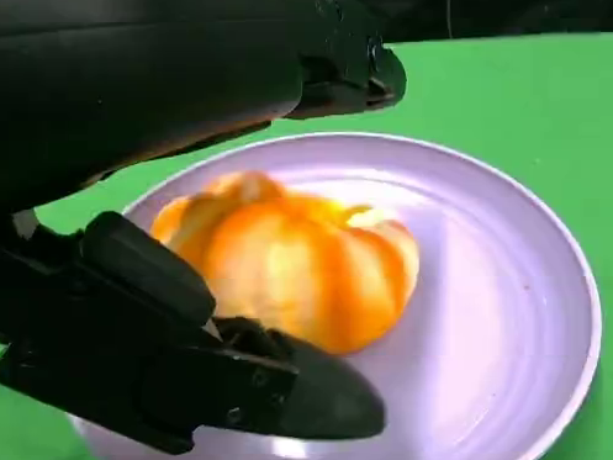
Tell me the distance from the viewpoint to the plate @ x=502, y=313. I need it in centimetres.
19.3 cm
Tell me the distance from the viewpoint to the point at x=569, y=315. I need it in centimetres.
17.7 cm
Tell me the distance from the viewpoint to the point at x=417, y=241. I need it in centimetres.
23.0 cm
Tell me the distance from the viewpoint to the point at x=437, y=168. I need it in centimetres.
25.1 cm
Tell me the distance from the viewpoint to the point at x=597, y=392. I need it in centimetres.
16.5 cm
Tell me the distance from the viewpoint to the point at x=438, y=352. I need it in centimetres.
18.4 cm
